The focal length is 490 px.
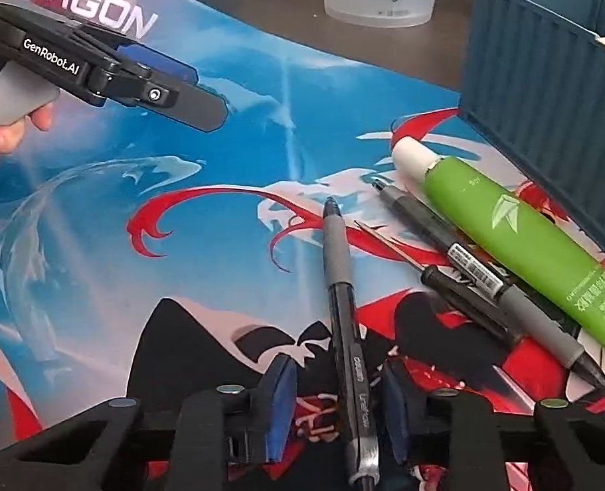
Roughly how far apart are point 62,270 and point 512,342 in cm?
20.1

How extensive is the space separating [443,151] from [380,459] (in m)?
0.19

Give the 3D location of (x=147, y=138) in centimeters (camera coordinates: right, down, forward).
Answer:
(-9.8, -6.7, 29.6)

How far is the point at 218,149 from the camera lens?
283 mm

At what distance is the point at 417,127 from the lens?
297mm

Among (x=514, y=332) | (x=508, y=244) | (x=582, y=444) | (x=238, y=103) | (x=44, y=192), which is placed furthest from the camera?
(x=238, y=103)

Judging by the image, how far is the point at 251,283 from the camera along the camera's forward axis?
208 mm

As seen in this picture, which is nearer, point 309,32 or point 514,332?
point 514,332

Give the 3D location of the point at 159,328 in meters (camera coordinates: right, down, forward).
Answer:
(-0.058, 0.033, 0.192)

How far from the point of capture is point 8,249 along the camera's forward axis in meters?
0.23

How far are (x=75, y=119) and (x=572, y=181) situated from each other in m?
0.32

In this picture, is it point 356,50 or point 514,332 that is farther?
point 356,50

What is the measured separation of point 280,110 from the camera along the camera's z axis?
0.32 metres

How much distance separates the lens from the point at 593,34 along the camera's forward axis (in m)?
0.18

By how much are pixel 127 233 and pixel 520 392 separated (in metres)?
0.19

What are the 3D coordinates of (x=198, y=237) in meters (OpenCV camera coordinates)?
(-0.049, -0.004, 0.229)

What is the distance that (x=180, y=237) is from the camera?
0.757 ft

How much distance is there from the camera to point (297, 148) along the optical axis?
281 millimetres

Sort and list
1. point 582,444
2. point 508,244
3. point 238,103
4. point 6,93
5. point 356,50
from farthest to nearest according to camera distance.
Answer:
1. point 356,50
2. point 238,103
3. point 6,93
4. point 508,244
5. point 582,444

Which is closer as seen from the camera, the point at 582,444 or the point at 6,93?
the point at 582,444

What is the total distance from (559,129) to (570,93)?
2.2 centimetres

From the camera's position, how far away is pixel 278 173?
26.4 cm

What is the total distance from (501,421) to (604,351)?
0.12 meters
